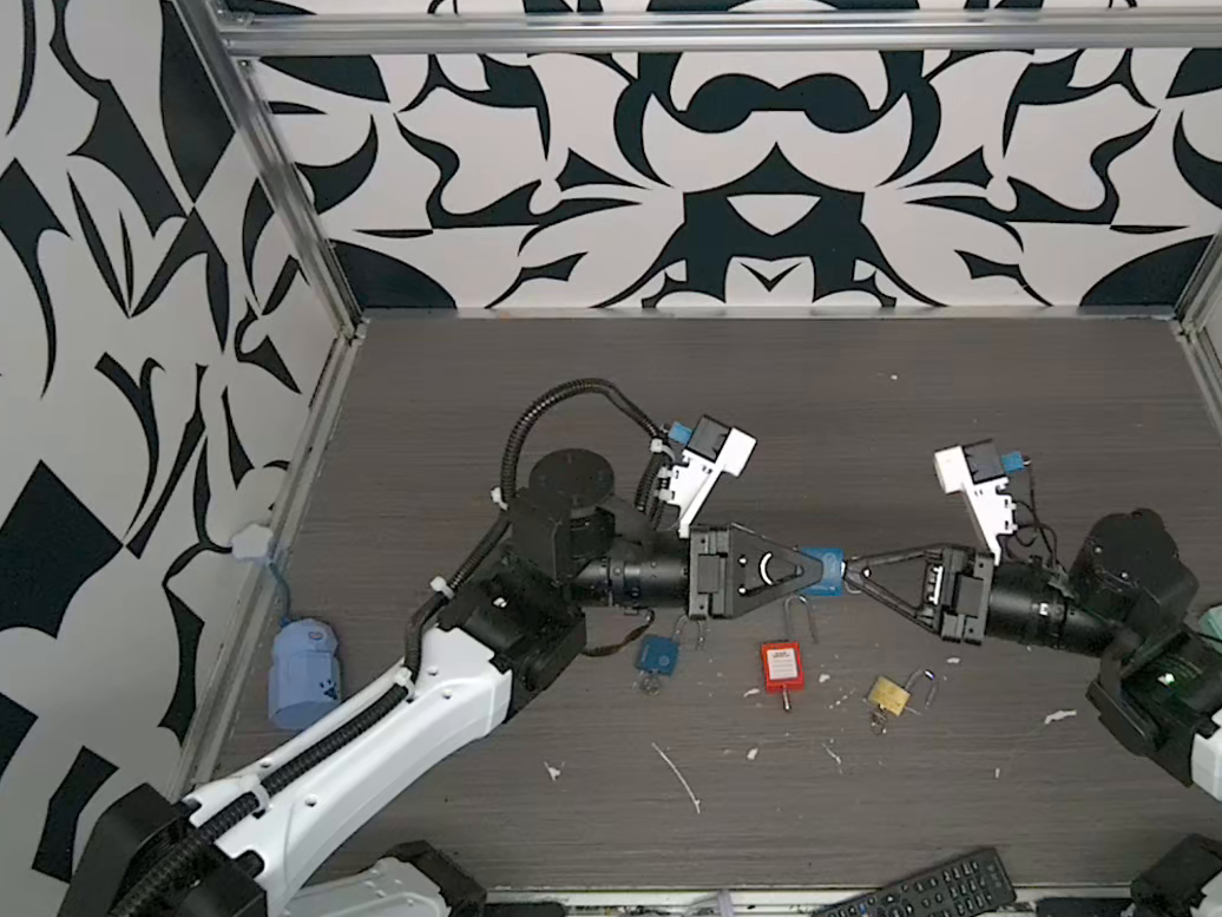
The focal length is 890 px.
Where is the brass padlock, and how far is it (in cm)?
(893, 696), 89.8 cm
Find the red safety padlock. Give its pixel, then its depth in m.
(782, 665), 0.898 m
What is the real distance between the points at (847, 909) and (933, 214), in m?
0.81
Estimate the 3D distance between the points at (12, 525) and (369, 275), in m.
0.61
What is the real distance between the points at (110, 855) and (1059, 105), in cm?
109.7
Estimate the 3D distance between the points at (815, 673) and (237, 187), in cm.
85.9
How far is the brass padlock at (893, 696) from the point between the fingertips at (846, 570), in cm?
28.6
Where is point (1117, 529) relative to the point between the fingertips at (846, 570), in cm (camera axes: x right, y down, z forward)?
16.6, -4.4, -9.2
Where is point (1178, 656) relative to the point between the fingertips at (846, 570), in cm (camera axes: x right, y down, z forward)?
21.6, 4.5, -7.3
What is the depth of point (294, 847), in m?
0.44
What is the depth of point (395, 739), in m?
0.49
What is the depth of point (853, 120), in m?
1.06
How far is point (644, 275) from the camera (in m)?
1.24
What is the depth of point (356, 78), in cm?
101.3
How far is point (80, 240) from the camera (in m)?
0.78
